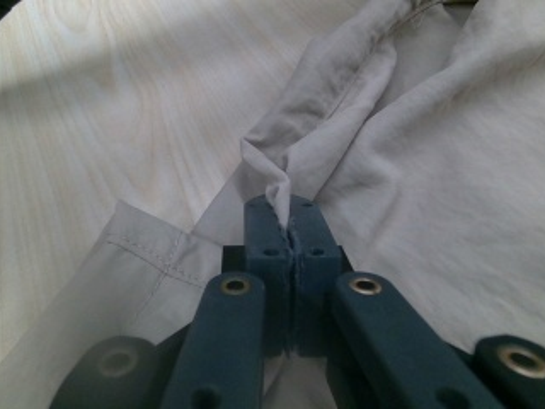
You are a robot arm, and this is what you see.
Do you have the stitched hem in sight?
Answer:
yes
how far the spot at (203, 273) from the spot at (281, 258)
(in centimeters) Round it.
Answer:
My estimate is 3cm.
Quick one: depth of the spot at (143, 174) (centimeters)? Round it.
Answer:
14cm or so.
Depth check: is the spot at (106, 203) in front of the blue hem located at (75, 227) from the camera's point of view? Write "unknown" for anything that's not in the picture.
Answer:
unknown
